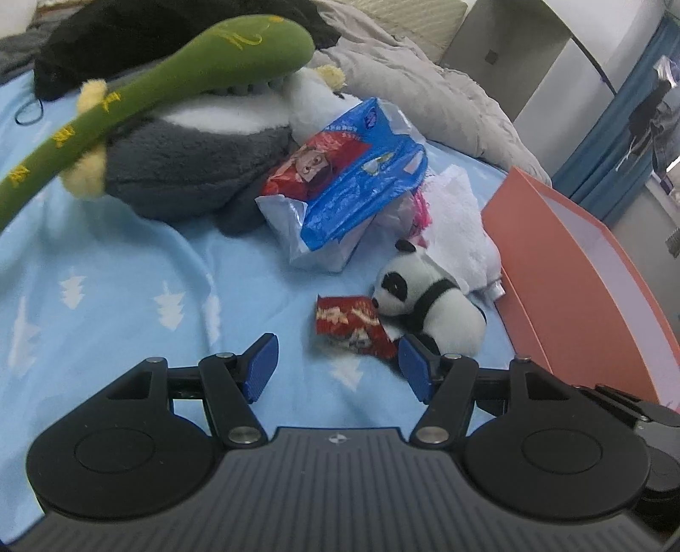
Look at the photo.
Q: Confirm or deny: the blue plastic bag is wider than 120 millimeters. Format: JSON
A: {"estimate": false}
Q: Which would the camera see as farther away: the orange box or the blue bed sheet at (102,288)? Format: JSON
A: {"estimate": "orange box"}
Q: How far off is the long green plush from whoever took this picture, in millimetres? Format: JSON
A: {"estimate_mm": 184}
Q: What is the depth value of the blue plastic bag, in millimetres? Format: JSON
A: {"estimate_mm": 237}
Q: Roughly how far is the blue plastic bag at (322,198) from the orange box at (577,307) in the actual scene, in millimetres? Format: JSON
A: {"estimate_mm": 247}
